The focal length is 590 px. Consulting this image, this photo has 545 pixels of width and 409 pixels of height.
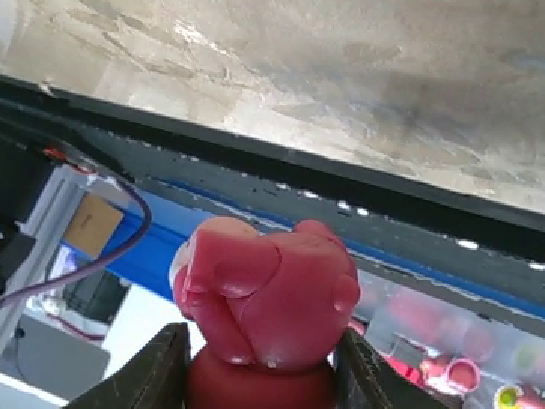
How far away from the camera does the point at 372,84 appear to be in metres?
0.126

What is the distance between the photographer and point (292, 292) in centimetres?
11.3

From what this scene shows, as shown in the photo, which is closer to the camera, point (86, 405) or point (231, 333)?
point (86, 405)

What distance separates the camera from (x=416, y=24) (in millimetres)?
97

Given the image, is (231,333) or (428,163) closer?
(231,333)

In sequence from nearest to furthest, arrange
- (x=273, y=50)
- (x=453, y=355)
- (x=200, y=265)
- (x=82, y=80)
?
(x=200, y=265) → (x=273, y=50) → (x=82, y=80) → (x=453, y=355)

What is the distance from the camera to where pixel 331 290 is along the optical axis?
0.115m

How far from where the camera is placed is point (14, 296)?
1.447 feet

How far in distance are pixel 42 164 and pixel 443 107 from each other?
1.203 feet

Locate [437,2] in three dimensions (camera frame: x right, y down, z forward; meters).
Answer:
(0.024, -0.030, 0.089)

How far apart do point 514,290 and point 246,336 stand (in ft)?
0.501

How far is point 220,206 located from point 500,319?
0.167 meters

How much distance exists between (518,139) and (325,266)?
0.153 feet

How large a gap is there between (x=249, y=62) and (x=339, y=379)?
0.255 feet

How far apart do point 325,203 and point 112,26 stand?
4.31 inches

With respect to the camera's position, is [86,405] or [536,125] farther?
[536,125]

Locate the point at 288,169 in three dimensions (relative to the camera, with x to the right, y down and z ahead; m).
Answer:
(0.006, -0.014, 0.246)

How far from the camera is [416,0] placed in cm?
9.1

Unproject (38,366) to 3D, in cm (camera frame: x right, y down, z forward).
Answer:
(-46.2, 31.9, 114.2)

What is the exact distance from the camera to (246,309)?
0.112 meters

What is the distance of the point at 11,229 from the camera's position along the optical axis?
1.354ft

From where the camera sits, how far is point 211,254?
110 mm

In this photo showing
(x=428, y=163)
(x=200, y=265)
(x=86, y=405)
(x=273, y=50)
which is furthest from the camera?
(x=428, y=163)
